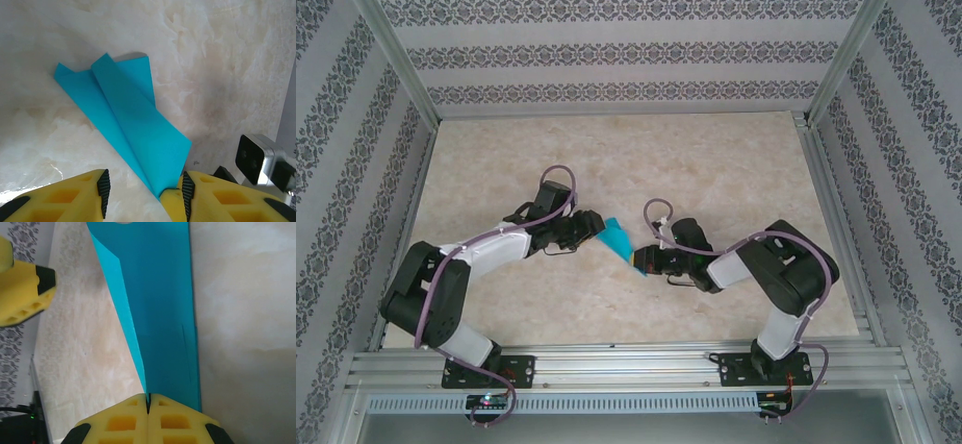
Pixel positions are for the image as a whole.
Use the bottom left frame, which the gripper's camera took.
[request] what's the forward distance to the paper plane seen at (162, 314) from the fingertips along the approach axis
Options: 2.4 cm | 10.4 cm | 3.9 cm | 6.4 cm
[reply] 2.4 cm
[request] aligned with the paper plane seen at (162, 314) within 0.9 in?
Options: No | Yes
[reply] No
